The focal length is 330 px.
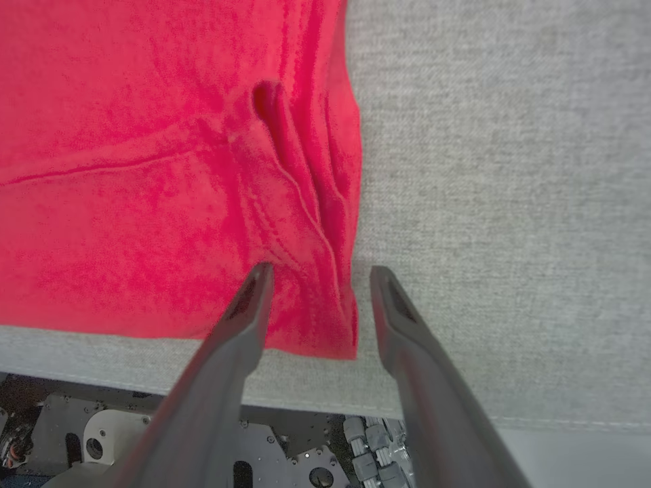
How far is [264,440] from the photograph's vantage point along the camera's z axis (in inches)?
12.05

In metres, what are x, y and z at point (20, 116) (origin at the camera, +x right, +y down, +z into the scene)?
(-0.110, -0.046, 0.110)

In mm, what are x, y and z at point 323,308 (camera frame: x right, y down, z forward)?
(-1, 23, 116)

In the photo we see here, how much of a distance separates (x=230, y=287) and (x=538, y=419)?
4.56 inches

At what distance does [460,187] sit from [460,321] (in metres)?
0.044

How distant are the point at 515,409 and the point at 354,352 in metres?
0.057

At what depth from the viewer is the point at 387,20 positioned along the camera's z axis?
9.3cm

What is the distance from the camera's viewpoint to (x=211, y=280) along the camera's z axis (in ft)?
0.390

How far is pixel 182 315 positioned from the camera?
12.5 centimetres

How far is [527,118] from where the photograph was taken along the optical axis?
9.6 cm

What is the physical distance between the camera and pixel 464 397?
6.7 centimetres

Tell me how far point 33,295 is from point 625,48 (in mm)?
222

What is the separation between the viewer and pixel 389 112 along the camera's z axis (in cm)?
9.8

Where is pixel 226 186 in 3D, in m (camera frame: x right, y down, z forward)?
(-0.033, -0.019, 0.109)

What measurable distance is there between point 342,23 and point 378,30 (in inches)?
0.42

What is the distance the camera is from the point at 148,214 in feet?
0.378

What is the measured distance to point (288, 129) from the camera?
9.8cm

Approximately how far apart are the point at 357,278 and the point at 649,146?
0.092m
